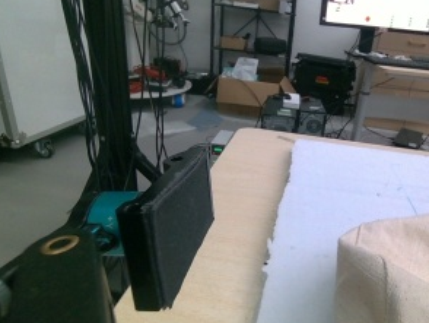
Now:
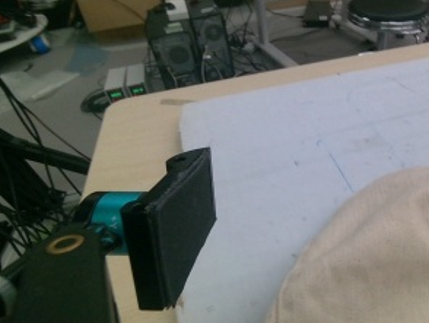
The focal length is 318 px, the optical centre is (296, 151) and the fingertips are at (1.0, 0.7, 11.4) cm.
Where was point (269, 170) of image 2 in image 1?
[355, 191]
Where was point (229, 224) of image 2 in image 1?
[318, 210]
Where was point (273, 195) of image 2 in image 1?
[355, 205]
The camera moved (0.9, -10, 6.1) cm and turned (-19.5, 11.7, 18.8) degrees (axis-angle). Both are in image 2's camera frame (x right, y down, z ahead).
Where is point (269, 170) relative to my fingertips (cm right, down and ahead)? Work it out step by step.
Same point in image 1: (355, 191)
Lens distortion: small
Without the rotation = (355, 191) rotated by (19.5, -11.7, -18.8) degrees = (282, 73)
Disparity in y = 73 - 170 = -97 px
Pixels from centre = 73 - 151 = -78 px
Depth = (focal length * move down - pixels from centre * move ahead) / disparity = (318 * (-10) - (-78) * 6.1) / (-97) = (-3180 - (-475.8)) / (-97) = -2704.2 / (-97) = 27.9 cm
Right of the camera = (x - centre x) * depth / focal length = (269 - 296) * 27.9 / 318 = -2.4 cm
Down from the camera = (y - centre y) * depth / focal length = (170 - 151) * 27.9 / 318 = 1.7 cm
From the fingertips = (right, down, depth) - fingertips = (-2.4, 1.7, 27.9) - (1.0, 0.7, 11.4) = (-3.4, 1.0, 16.5) cm
Would closing now pinch that exact spot? no
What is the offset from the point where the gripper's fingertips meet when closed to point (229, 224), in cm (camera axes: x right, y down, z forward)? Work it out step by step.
Same point in image 1: (318, 210)
Lens distortion: small
Without the rotation = (318, 210) rotated by (19.5, -11.7, -18.8) degrees = (253, 103)
Disparity in y = 103 - 224 = -121 px
Pixels from centre = 103 - 151 = -48 px
Depth = (focal length * move down - pixels from centre * move ahead) / disparity = (318 * (-10) - (-48) * 6.1) / (-121) = (-3180 - (-292.8)) / (-121) = -2887.2 / (-121) = 23.9 cm
Right of the camera = (x - centre x) * depth / focal length = (229 - 296) * 23.9 / 318 = -5.0 cm
Down from the camera = (y - centre y) * depth / focal length = (224 - 151) * 23.9 / 318 = 5.5 cm
From the fingertips = (right, down, depth) - fingertips = (-5.0, 5.5, 23.9) - (1.0, 0.7, 11.4) = (-6.0, 4.8, 12.5) cm
Would closing now pinch that exact spot? no
